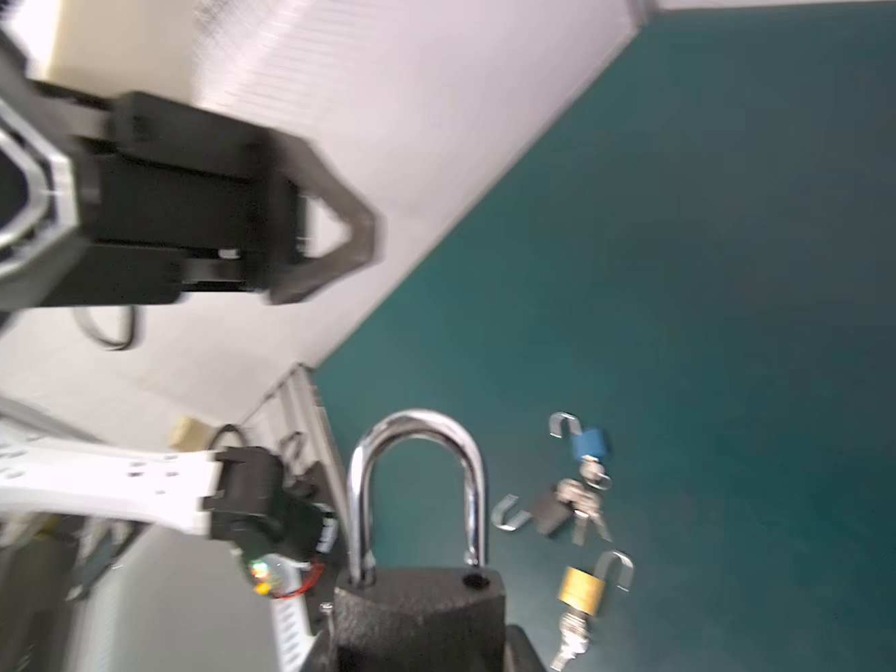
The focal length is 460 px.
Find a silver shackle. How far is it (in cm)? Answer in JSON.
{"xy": [427, 425], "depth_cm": 8.9}
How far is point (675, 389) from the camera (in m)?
0.379
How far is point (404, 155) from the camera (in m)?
0.660
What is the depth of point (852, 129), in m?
0.398
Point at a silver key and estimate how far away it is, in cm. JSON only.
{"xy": [572, 622], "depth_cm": 33.7}
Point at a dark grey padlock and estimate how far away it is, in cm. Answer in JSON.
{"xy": [418, 637], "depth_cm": 8.1}
